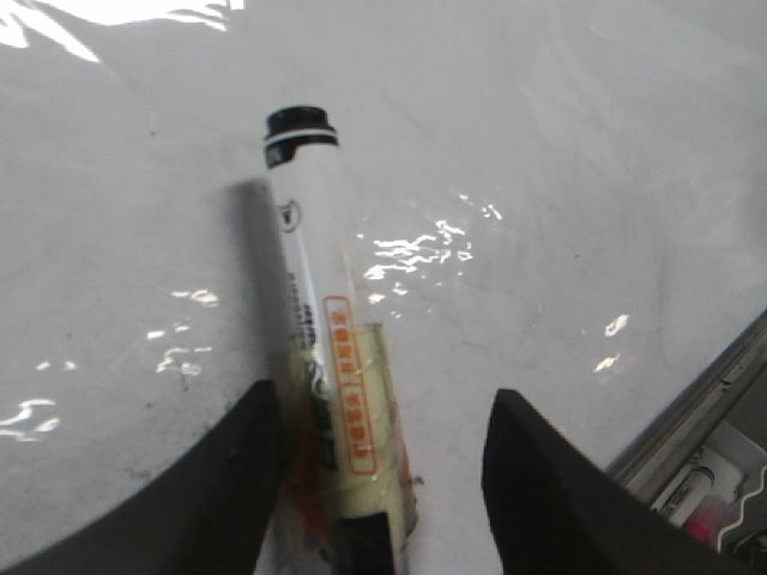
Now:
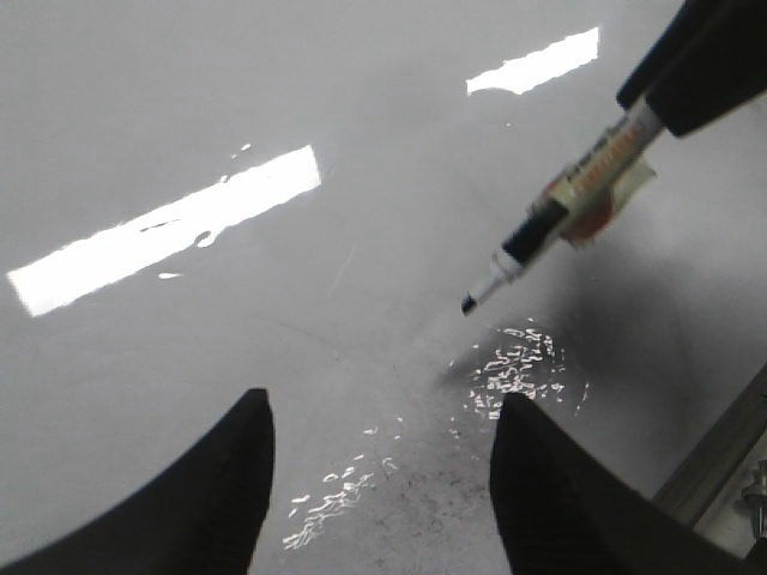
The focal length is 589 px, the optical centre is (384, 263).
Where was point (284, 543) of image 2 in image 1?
out of view
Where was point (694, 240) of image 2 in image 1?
[714, 163]
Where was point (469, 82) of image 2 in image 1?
out of view
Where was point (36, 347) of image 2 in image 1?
out of view
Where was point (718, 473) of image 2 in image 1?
[668, 472]
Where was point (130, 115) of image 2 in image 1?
out of view
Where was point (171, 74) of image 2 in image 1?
out of view
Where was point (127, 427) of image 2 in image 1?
out of view
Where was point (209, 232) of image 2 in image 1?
out of view
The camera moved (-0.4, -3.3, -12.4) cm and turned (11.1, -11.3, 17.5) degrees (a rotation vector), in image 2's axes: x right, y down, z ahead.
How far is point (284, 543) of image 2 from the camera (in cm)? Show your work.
Same point in image 1: out of view, so can't triangulate
Depth by eye ~ 21.6 cm
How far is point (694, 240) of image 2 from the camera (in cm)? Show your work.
Same point in image 1: (714, 163)
Lens distortion: small
With the camera's turn undone = (714, 163) rotated by (-11.1, 11.3, -17.5) degrees = (836, 148)
Disparity in x = 836 - 694 = 142 px
Pixels from centre = 836 - 384 = 452 px
Depth = (focal length * move right - pixels from centre * move ahead) / disparity = (589 * (-0.4) - 452 * (-12.4)) / 142 = (-235.6 - (-5604.8)) / 142 = 5369.2 / 142 = 37.8 cm
